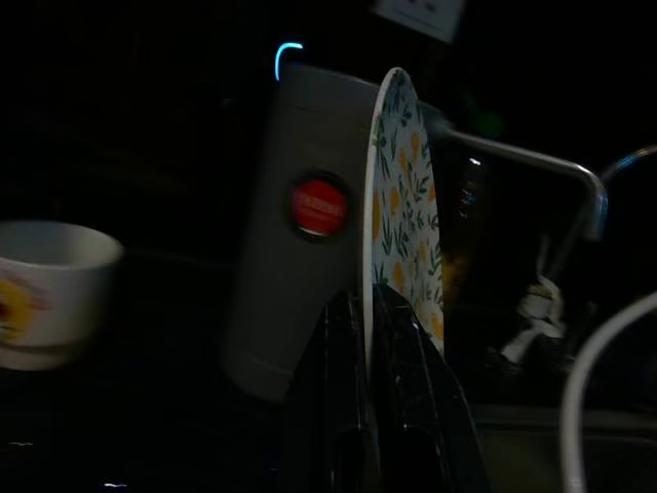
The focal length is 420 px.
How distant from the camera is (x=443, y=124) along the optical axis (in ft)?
0.875

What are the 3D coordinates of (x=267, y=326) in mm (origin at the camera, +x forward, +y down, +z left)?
(294, 57, 45)

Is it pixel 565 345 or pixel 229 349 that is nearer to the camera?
pixel 229 349

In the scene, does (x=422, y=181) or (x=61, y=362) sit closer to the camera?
(x=422, y=181)

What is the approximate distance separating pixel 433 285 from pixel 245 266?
0.138m

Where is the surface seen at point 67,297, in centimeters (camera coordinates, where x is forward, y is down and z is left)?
(25.7, 3.2, 16.3)

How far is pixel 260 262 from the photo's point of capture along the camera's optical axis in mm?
288

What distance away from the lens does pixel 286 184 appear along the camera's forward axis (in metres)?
0.266

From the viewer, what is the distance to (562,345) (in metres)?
0.437

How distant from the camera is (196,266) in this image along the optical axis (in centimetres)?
38.6

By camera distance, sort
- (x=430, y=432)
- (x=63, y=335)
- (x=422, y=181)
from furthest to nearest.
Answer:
(x=63, y=335) → (x=422, y=181) → (x=430, y=432)

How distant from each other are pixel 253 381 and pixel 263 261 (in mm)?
93

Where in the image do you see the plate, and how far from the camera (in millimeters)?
(406, 205), 192 millimeters

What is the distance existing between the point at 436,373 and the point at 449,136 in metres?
0.222

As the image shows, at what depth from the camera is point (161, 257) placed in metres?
0.376

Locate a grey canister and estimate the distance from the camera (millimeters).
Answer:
[299, 227], 268 millimeters

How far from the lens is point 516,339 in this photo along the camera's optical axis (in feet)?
1.484

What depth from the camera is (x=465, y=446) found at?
2.55 inches

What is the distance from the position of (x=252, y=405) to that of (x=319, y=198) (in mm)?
163
